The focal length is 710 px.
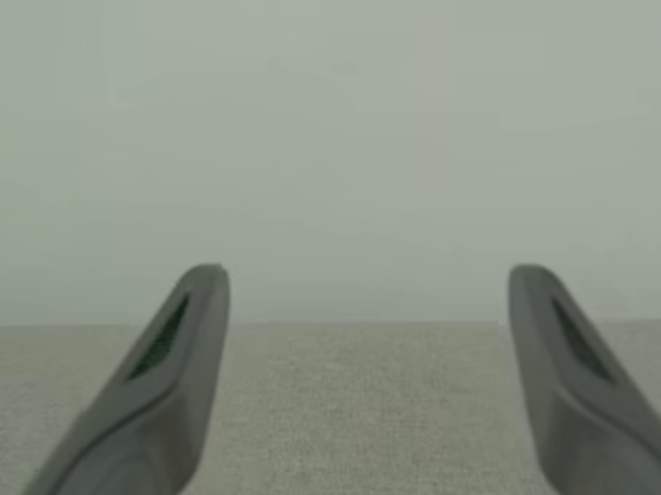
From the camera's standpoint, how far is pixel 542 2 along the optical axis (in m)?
0.564

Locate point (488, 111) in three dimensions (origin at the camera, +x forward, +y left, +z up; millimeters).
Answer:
(599, -135, 118)

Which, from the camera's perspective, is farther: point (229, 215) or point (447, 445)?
point (229, 215)

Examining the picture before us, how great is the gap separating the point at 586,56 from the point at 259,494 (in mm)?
440

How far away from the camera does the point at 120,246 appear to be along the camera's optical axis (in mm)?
688

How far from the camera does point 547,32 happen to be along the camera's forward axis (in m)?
0.571

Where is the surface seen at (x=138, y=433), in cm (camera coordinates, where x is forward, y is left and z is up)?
(7.9, 2.1, -2.1)

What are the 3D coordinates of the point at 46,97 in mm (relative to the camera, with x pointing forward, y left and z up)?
(647, 256, 137)

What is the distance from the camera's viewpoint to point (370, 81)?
603 mm

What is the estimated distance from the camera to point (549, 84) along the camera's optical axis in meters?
0.585

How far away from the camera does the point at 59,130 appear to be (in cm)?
65.7

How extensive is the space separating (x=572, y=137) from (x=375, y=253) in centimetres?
20.2

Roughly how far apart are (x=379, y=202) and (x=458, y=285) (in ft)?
0.357

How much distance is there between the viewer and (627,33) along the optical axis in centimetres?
56.4

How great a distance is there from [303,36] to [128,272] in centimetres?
28.4

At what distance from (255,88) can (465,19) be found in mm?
188

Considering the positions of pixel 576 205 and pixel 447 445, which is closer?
pixel 447 445

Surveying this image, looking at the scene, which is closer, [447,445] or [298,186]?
[447,445]

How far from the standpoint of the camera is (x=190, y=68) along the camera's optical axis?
62.0 cm

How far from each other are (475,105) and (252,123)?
0.195 meters

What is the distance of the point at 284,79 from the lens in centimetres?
61.3
